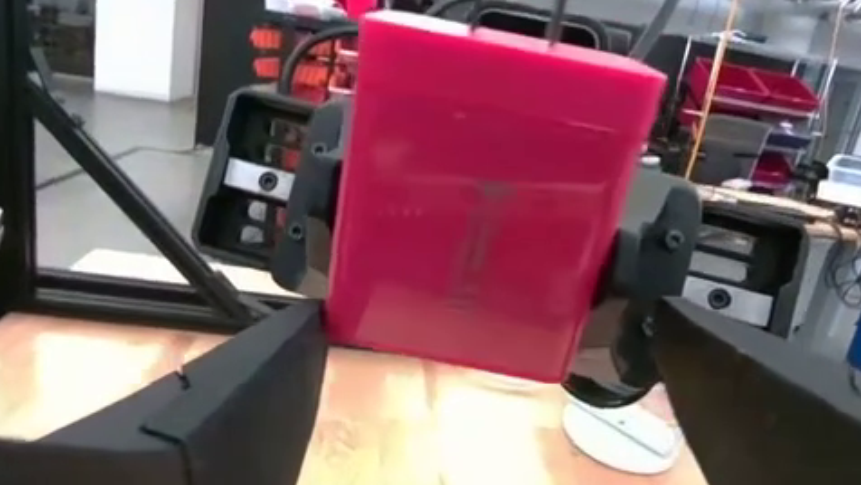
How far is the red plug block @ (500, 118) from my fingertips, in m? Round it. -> 0.04 m
